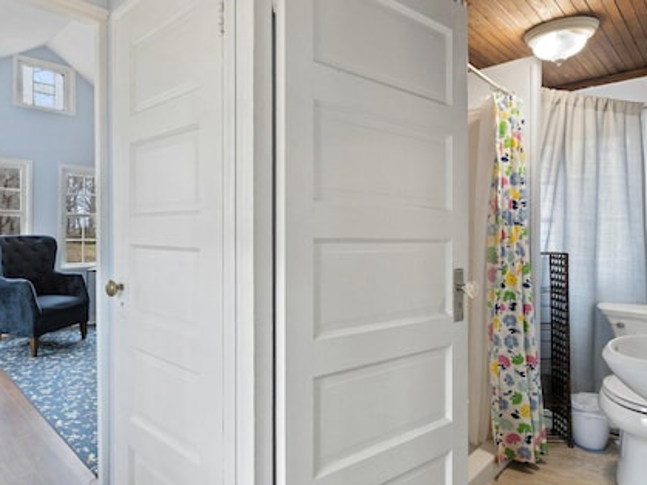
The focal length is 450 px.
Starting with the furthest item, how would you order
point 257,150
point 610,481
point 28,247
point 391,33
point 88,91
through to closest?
point 88,91
point 28,247
point 610,481
point 391,33
point 257,150

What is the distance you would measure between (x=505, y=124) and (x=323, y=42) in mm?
1494

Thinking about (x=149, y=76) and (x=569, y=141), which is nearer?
(x=149, y=76)

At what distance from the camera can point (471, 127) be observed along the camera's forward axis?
2499mm

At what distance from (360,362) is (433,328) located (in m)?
0.34

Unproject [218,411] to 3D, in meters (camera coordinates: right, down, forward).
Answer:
(-0.27, 0.43, 1.13)

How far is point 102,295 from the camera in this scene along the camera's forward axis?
1.63 m

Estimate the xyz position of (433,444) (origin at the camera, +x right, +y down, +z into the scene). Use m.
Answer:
(0.34, 0.63, 1.46)

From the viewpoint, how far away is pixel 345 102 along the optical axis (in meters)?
1.21

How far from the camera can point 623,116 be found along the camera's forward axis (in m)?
2.89

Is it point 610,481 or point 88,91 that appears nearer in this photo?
point 610,481

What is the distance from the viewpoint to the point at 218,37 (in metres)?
1.13

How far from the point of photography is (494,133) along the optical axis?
232cm

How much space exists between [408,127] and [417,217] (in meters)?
0.27

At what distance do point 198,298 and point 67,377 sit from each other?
283 centimetres

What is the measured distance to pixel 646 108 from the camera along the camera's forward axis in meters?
2.96

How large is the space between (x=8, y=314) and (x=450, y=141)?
416 cm

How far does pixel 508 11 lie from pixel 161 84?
5.48ft

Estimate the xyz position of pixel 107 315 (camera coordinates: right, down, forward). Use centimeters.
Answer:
(-83, 28, 165)

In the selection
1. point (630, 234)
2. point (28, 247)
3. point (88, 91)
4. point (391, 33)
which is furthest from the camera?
point (88, 91)

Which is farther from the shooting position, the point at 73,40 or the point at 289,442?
the point at 73,40

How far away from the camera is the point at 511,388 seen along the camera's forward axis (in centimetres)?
233

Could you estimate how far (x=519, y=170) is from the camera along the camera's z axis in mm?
2425
